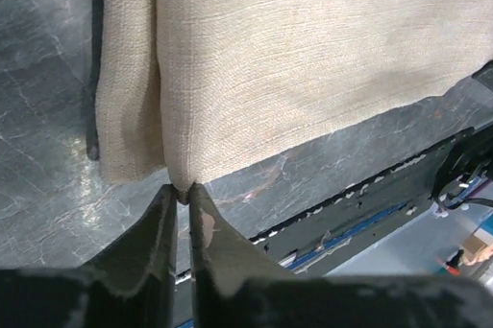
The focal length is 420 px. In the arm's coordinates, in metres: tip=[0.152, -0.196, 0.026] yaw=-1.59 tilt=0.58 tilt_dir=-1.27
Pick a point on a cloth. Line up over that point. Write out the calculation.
Cloth: at (298, 18)
Where the gripper would land: (160, 166)
Offset right in the picture ≈ 0.058 m
Offset up in the picture ≈ 0.046 m
Picture right, in the arm's axes = (cos(yaw), sin(yaw)) = (cos(-1.59), sin(-1.59)) = (-0.019, -1.000)
Picture up, in the arm's axes = (-sin(yaw), cos(yaw)) = (1.000, -0.019)
Move = offset right × picture right + offset up × picture up = 0.058 × (-0.019, -1.000) + 0.046 × (1.000, -0.019) = (0.045, -0.059) m
Target = tip + move = (0.152, -0.196) + (0.045, -0.059) = (0.197, -0.255) m
Distance to move = √(0.045² + (-0.059)²) = 0.074 m
Lined up to begin with (within 0.02 m)? 0.074 ≥ 0.02, so no
